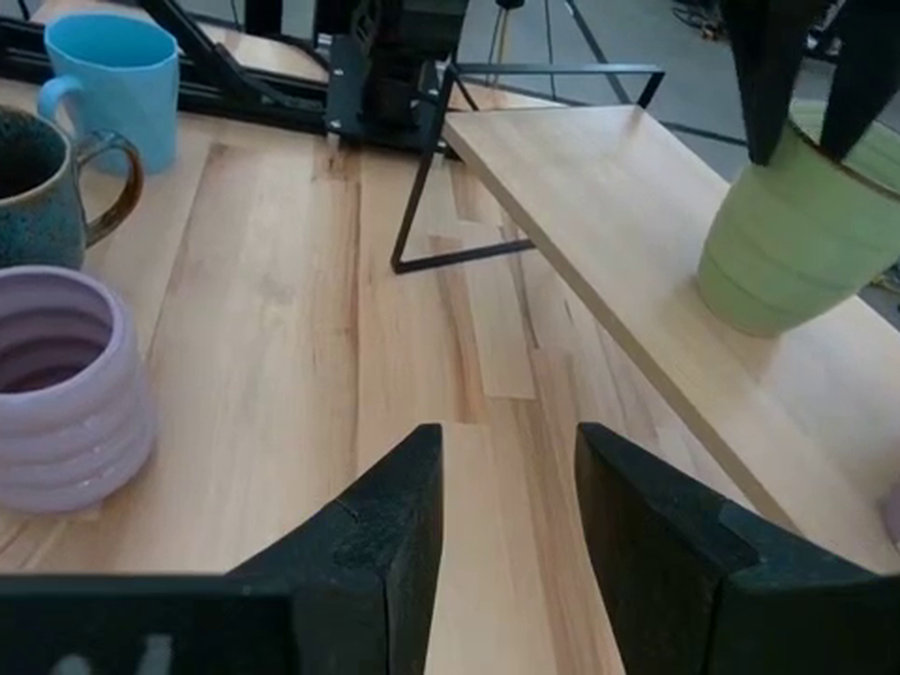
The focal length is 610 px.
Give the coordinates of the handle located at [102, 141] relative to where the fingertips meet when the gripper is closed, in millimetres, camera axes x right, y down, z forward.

(-231, -142, 262)

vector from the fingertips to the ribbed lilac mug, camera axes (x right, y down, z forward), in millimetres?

(-242, -8, 207)

